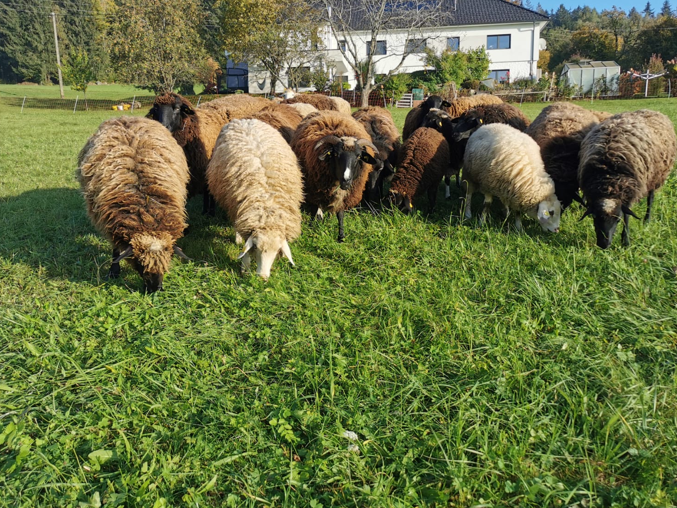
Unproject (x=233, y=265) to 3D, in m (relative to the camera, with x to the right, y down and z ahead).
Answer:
(-1.12, 0.12, 4.89)

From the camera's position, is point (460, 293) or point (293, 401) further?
point (460, 293)

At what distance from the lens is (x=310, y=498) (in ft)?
7.35

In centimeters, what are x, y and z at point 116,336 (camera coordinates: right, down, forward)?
(-175, 65, 360)

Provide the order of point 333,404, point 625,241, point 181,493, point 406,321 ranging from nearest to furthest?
point 181,493 → point 333,404 → point 406,321 → point 625,241

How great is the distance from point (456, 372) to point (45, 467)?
2.42 metres

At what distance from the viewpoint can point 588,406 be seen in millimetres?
2627

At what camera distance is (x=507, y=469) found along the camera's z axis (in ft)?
7.46

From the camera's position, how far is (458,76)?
3420cm

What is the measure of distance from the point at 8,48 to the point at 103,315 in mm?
78698

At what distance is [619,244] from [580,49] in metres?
57.8

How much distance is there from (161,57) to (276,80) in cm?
917

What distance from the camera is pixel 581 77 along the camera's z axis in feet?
118

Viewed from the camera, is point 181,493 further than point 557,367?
No

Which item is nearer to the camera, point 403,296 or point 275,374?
point 275,374

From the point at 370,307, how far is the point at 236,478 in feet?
6.12

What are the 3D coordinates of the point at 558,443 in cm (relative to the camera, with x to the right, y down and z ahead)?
(117, 101, 242)

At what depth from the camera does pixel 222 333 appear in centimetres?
359

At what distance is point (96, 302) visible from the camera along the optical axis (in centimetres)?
404

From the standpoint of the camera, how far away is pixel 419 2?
1068 inches

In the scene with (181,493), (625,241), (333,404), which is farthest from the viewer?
(625,241)

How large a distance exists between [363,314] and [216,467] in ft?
5.65

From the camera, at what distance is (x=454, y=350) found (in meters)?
3.18
